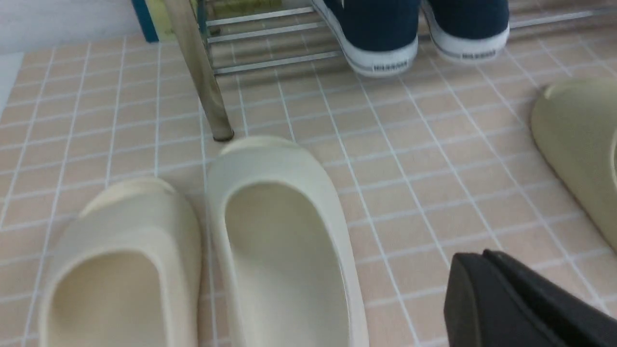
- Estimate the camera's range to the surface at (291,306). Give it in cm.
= 33
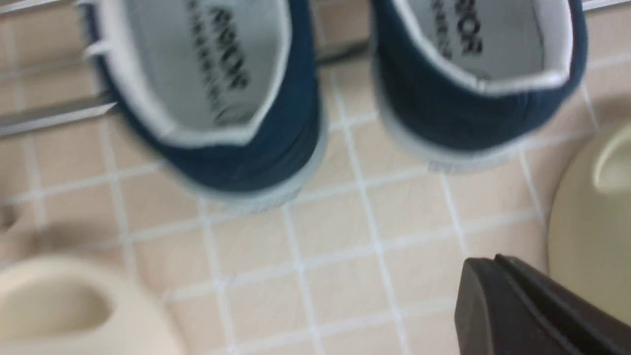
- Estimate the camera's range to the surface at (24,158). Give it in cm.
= 28
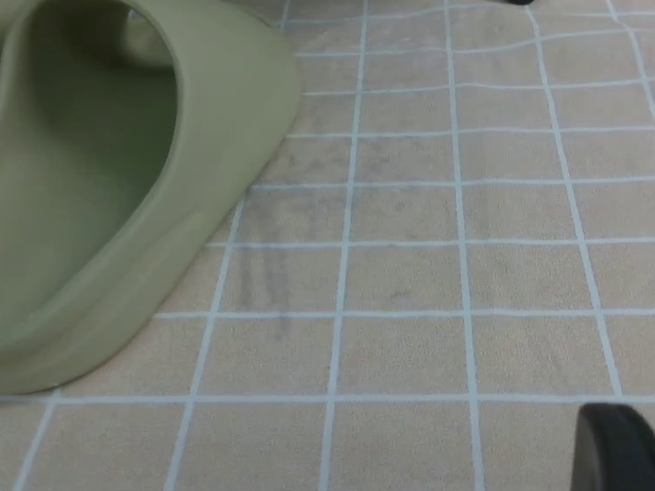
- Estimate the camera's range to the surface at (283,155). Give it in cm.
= 41
